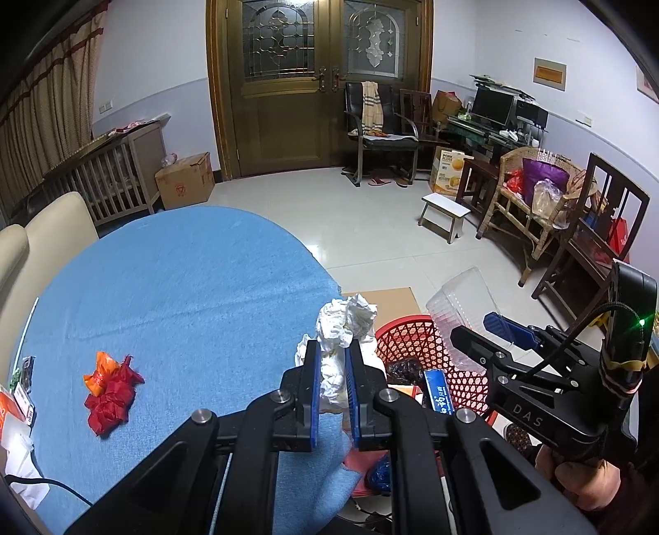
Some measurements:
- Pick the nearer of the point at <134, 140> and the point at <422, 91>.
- The point at <134, 140>.
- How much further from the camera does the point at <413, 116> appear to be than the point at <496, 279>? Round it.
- ~0.9m.
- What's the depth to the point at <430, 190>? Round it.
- ~2.2m.
